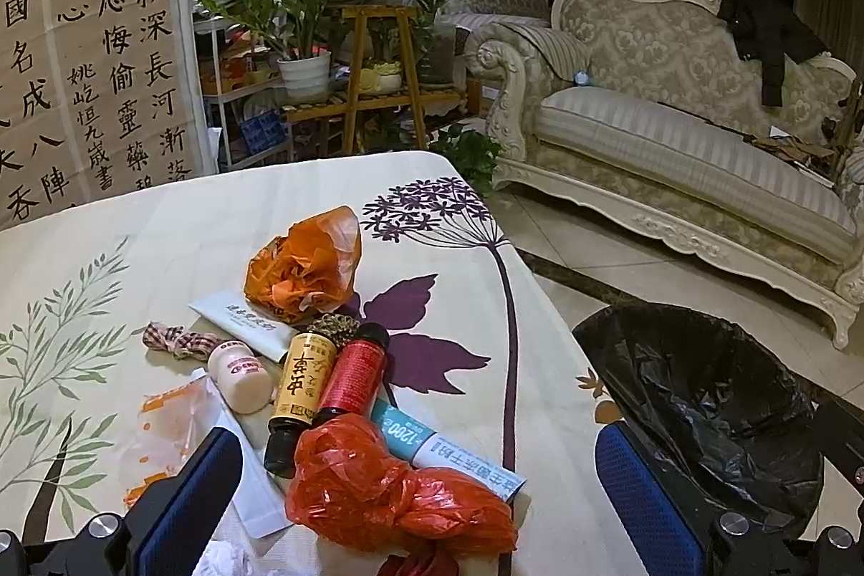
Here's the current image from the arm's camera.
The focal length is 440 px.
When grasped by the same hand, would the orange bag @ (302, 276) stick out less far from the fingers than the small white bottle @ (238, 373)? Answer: No
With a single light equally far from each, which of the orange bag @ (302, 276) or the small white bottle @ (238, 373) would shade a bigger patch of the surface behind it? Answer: The orange bag
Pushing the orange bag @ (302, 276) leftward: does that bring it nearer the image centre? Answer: No
